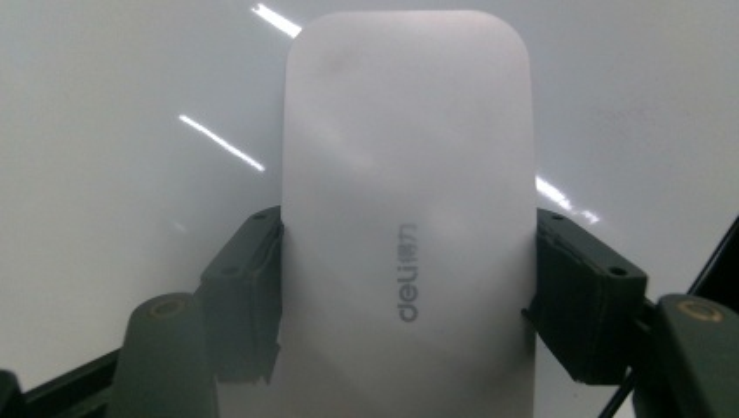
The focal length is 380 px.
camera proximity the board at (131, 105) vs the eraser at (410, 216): eraser
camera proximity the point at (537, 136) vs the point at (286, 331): point at (286, 331)
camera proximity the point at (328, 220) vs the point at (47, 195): point at (328, 220)
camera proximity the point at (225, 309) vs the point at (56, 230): point at (225, 309)
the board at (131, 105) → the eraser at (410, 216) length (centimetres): 10.6
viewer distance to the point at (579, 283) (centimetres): 7.3
